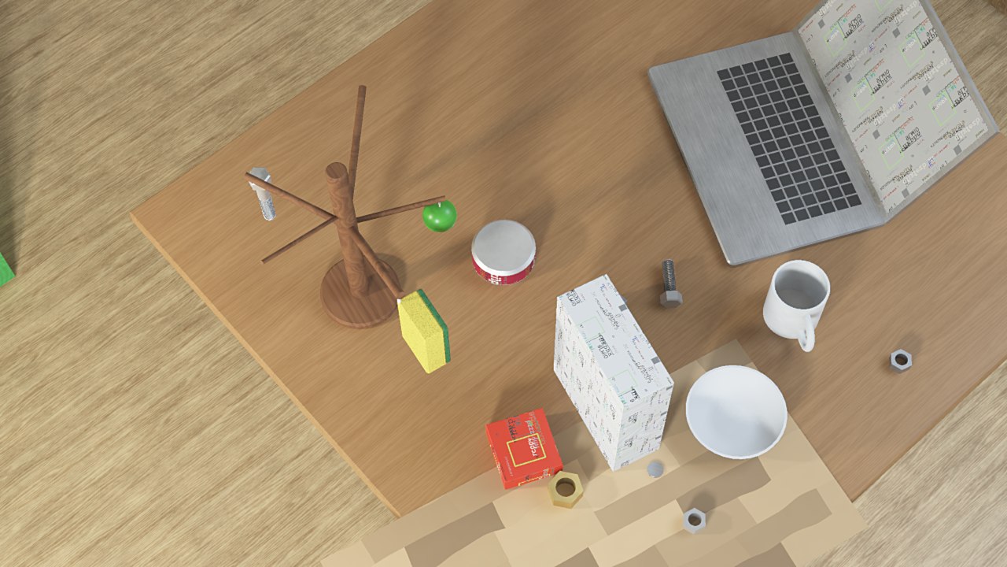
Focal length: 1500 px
Need the closer of the ball @ (x=440, y=216) and the point at (x=554, y=119) to the camera. the ball @ (x=440, y=216)
Need the closer of the coin @ (x=655, y=469) and the point at (x=975, y=66) to the camera. the coin @ (x=655, y=469)
Depth estimate for the bolt @ (x=263, y=192), please. (Unit: m) No need to be exact. 1.9 m
